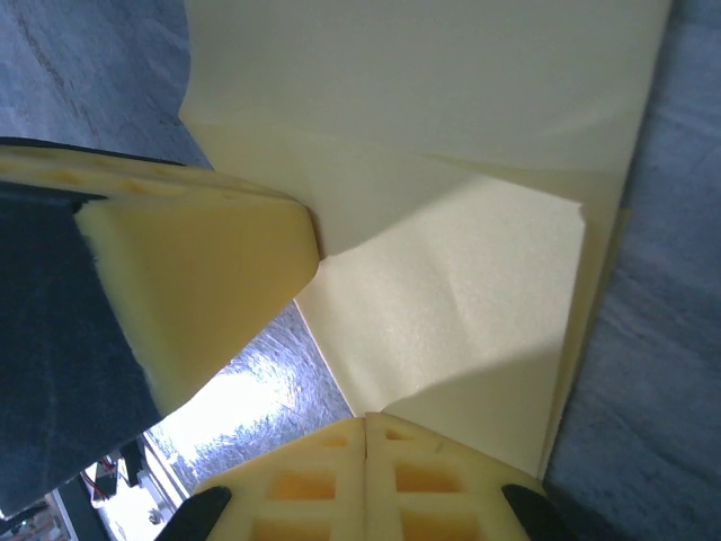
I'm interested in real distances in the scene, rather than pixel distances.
Euclidean distance the spot at pixel <302, 273> to the spot at pixel <480, 192>: 0.04 metres
lens-to-spot at pixel <256, 242> distance: 0.08 metres
depth to the spot at pixel <87, 440>: 0.07 metres
camera depth of the spot at pixel <186, 393>: 0.07 metres
Distance (the spot at pixel <256, 242>, the spot at pixel <125, 175>): 0.03 metres
